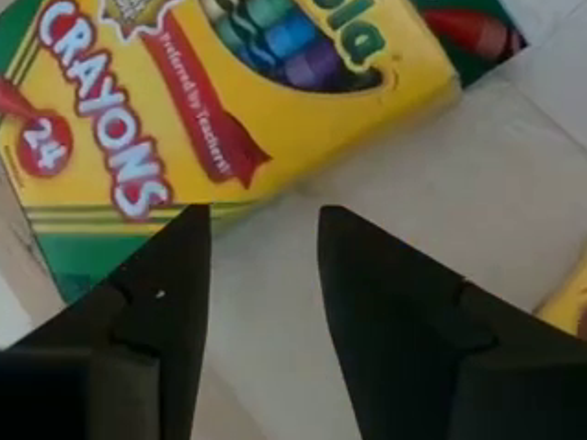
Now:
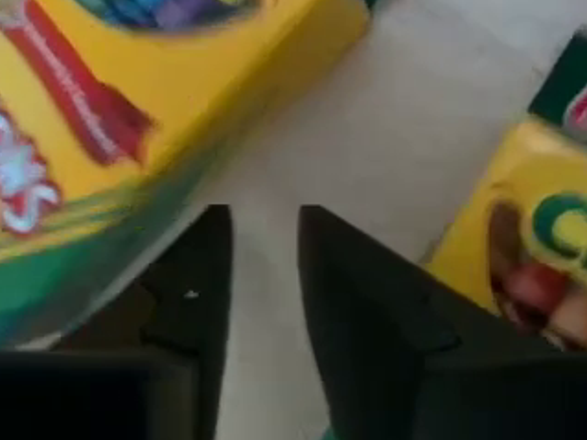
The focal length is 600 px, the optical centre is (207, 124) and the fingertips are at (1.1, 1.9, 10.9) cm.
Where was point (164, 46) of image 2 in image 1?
[288, 93]
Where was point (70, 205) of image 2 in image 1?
[178, 205]
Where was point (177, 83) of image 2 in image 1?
[293, 128]
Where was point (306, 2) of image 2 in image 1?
[422, 93]
